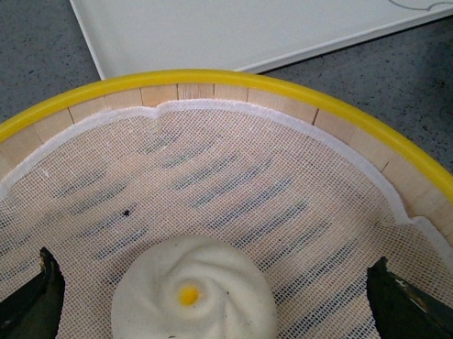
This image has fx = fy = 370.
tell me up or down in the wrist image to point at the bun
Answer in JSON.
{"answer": "down"}
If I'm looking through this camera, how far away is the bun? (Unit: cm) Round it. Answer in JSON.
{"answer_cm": 11}
